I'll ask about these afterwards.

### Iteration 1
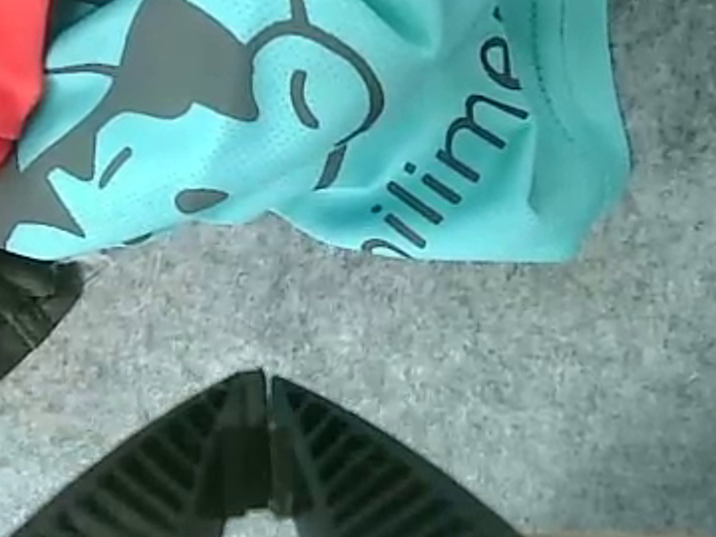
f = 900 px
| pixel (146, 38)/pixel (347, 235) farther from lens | pixel (347, 235) |
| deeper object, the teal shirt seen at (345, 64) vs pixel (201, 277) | pixel (201, 277) |
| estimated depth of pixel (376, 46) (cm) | 15.6 |

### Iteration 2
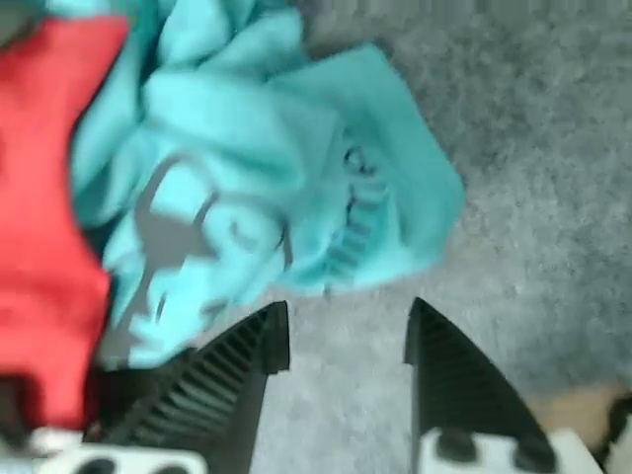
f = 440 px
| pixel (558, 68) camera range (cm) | 15.7 |
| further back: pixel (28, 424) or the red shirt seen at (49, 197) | pixel (28, 424) |
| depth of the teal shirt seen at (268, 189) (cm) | 12.7 |

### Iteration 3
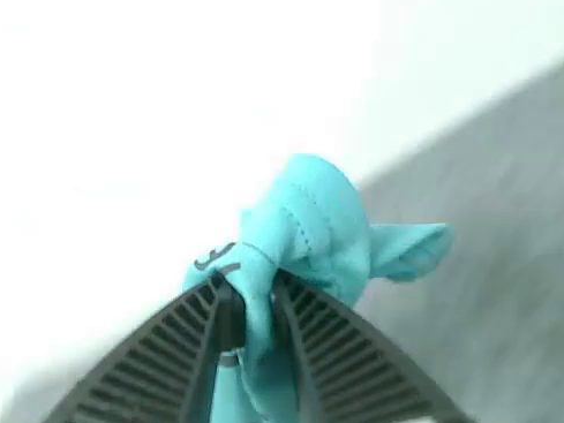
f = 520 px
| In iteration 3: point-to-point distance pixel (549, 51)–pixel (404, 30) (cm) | 14.8 |

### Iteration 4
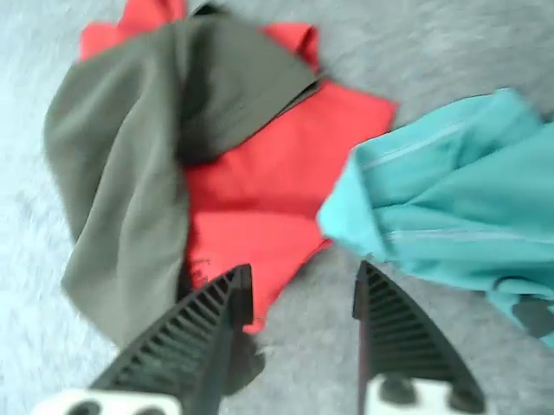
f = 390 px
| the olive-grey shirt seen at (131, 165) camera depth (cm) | 22.7 |
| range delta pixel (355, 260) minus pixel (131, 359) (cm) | 15.3 |
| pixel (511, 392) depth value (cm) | 20.7 |
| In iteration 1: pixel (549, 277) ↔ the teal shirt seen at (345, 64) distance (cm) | 8.8 |
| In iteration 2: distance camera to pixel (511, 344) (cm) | 18.6 |

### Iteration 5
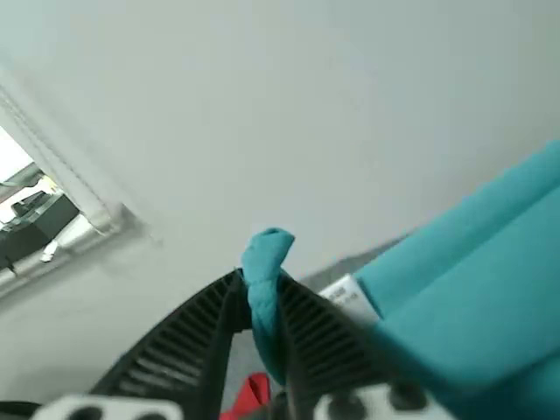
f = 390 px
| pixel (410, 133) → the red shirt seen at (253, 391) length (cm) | 40.6 |

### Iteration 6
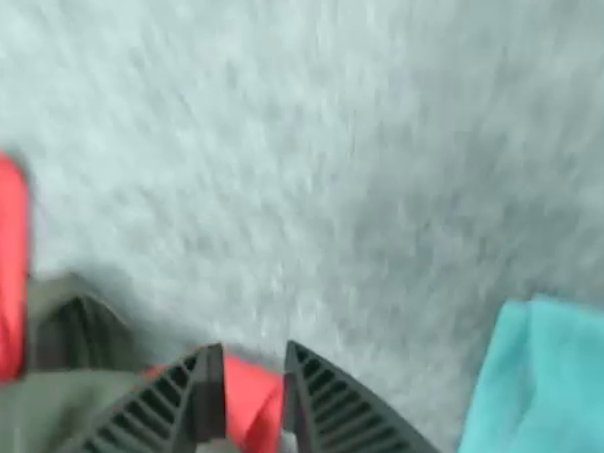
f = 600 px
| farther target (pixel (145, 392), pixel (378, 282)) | pixel (378, 282) |
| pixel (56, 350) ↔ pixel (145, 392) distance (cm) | 11.3 |
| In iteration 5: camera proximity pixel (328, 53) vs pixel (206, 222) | pixel (328, 53) |
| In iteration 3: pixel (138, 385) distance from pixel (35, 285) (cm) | 47.8 |
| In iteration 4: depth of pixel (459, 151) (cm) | 20.5 |
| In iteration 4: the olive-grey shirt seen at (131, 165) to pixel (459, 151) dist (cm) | 18.1 |
